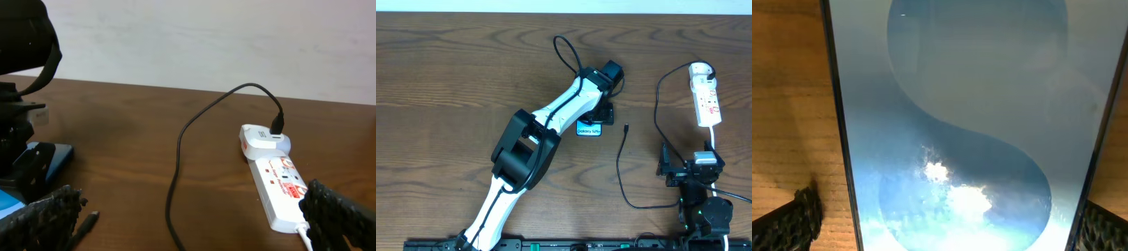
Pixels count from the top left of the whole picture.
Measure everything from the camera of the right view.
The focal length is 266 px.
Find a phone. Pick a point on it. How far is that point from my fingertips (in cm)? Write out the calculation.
Where the fingertips would meet: pixel (940, 214), depth ~ 9.5 cm
Phone: pixel (965, 96), depth ~ 7.3 cm
Forward = object depth - fingertip depth = 7.3 - 9.5 = -2.2 cm
Right of the fingertips ~ 0.7 cm
Down from the fingertips ~ -4.0 cm
Straight-line distance = sqrt(forward**2 + right**2 + down**2) = sqrt((-2.2)**2 + 0.7**2 + (-4.0)**2) = 4.6 cm
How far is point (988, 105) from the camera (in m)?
0.073
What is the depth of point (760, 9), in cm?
7.1
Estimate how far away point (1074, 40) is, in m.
0.067
